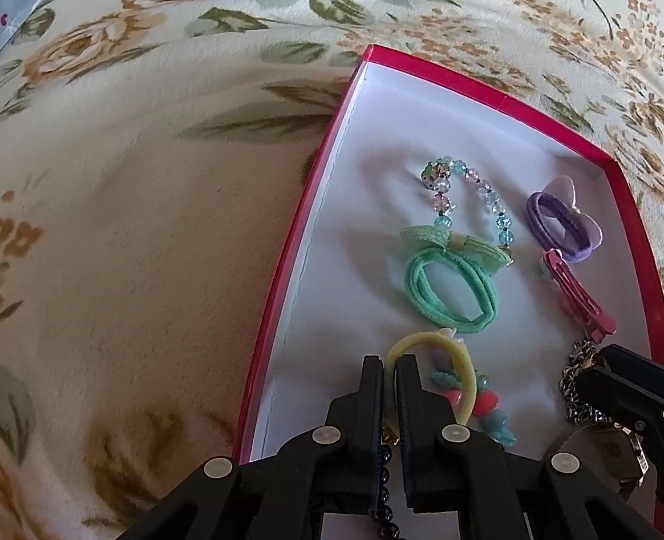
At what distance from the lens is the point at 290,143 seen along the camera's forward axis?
0.17 m

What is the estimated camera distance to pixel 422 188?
0.17m

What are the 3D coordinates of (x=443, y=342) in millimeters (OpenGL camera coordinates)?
(42, -28, -127)

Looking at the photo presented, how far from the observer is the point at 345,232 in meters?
0.15

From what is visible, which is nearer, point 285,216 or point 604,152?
point 285,216

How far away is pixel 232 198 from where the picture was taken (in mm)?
155

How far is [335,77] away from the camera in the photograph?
218 mm

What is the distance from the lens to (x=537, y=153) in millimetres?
214

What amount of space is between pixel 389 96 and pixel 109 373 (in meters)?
0.22

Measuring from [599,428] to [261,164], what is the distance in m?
0.21

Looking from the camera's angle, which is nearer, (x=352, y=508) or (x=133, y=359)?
(x=352, y=508)

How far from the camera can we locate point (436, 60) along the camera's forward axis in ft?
0.89

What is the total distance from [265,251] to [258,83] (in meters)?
0.13

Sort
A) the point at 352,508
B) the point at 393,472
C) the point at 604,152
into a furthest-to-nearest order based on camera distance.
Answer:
1. the point at 604,152
2. the point at 393,472
3. the point at 352,508

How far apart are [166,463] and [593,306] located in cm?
20.9

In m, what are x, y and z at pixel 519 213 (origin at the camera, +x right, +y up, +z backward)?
(0.108, 0.034, -0.182)

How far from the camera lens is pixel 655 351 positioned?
138mm

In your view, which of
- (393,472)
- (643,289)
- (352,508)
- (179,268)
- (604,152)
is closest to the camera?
(352,508)

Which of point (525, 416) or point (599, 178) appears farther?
point (599, 178)

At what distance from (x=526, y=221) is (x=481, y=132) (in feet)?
0.24

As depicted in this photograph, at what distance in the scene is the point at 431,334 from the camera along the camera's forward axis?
129 millimetres

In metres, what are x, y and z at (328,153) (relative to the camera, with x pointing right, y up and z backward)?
(-0.003, 0.052, -0.153)

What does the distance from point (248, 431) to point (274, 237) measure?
81mm
